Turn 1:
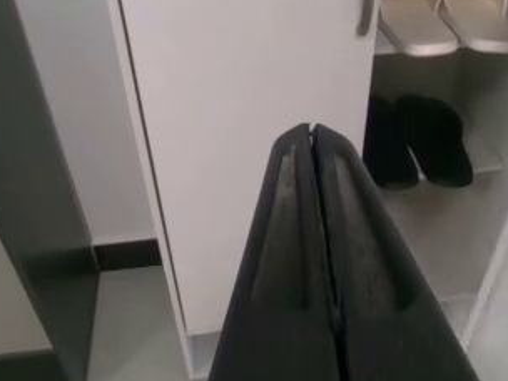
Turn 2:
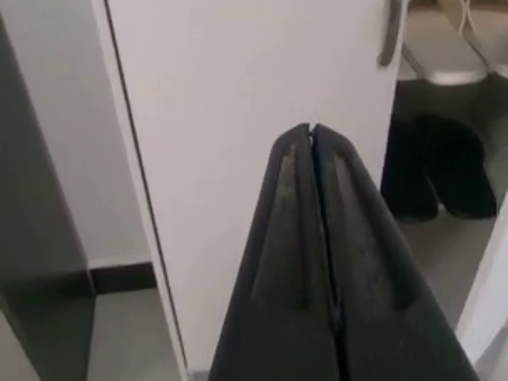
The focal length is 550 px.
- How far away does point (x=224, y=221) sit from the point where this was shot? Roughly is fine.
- Around 578 millimeters.
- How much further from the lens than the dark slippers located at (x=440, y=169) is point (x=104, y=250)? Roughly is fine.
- Around 238 millimeters.
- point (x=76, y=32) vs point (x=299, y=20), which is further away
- Point (x=76, y=32).
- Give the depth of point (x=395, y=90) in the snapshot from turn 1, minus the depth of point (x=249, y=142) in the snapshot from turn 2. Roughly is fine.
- 365 millimeters.
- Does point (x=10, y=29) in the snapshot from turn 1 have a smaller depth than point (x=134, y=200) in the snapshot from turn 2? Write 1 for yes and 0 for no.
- 1
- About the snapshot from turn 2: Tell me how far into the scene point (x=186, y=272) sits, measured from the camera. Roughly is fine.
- Around 631 millimeters.
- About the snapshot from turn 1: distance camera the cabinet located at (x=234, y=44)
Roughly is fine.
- Around 515 millimeters.
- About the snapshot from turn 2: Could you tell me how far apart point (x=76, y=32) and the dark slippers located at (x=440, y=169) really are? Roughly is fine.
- Around 497 millimeters.
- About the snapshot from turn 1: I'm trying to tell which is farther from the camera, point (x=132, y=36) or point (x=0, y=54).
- Point (x=0, y=54).
